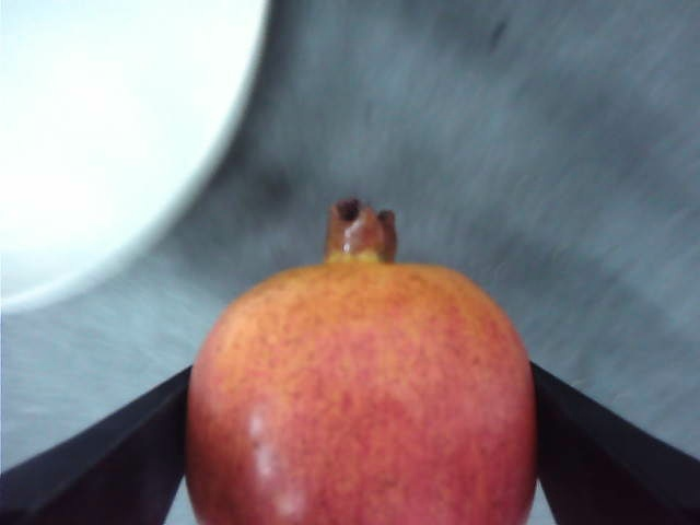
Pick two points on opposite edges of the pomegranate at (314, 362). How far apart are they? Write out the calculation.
True span ≈ 6.6 cm
Edge pixels: (195, 362), (528, 362)
Span in the image = 528 - 195 = 333 px
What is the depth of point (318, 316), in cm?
8.7
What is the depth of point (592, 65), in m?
0.154
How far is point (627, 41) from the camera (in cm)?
15.2
